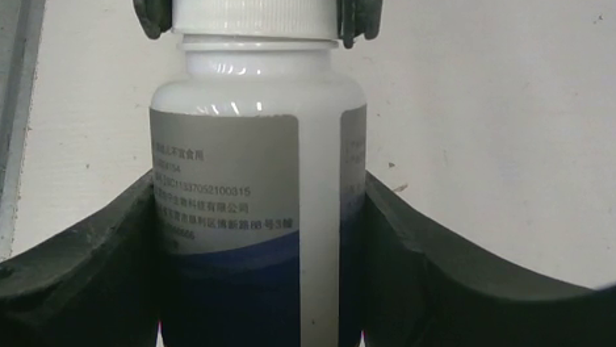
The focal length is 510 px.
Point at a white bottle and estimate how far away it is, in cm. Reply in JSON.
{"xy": [258, 137], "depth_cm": 9.9}
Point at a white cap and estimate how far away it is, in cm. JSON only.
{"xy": [220, 5], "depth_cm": 10.1}
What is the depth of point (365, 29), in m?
0.109
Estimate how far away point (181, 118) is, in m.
0.103
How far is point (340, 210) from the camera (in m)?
0.108
